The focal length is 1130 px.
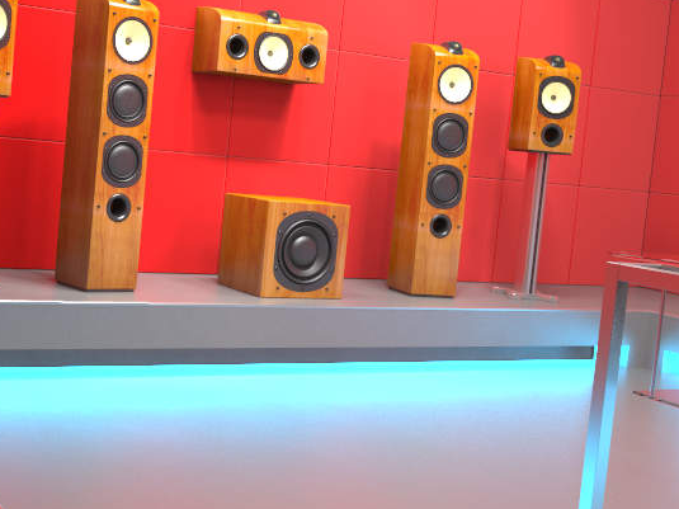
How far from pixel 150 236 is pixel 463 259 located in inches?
64.3

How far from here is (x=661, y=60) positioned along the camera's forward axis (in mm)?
5986

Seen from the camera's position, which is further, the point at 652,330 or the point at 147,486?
the point at 652,330

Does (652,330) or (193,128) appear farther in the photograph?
(652,330)

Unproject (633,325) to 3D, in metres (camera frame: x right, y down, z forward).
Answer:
(1.25, 0.30, 4.96)

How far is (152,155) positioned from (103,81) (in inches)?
30.1

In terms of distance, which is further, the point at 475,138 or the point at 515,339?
the point at 475,138

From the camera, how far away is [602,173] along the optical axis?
5.85 metres

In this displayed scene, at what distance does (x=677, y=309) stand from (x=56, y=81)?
291 cm

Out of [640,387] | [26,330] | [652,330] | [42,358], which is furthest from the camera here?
[652,330]

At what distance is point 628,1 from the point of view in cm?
580

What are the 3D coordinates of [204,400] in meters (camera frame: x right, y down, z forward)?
(-0.42, 0.45, 3.49)

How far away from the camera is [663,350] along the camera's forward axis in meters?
4.94

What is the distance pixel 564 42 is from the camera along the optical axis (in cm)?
561

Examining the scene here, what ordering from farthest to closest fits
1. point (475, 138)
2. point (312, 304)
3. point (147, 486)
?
point (475, 138) → point (312, 304) → point (147, 486)

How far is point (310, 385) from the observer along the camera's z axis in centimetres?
390

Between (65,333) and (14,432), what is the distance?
2.26 feet

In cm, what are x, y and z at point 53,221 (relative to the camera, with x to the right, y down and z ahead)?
(-111, -13, 429)

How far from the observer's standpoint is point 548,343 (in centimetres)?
470

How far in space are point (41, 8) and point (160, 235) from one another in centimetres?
102

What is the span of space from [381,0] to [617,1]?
4.72 ft

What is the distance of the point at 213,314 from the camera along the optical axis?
3.83 metres

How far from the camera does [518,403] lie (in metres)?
3.99
